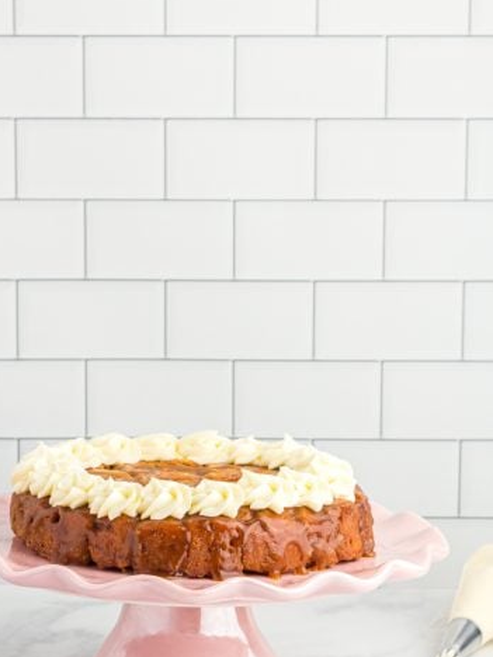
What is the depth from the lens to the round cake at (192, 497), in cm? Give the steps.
Edges: (9, 506), (370, 506)
Actual size parallel to the image plane ≈ 27.8 cm
Size in pixels = 370 - 9 = 361 px
Focal length ≈ 2240 px
Distance = focal length × actual size / size in pixels = 2240 × 27.8 / 361 = 172.5 cm
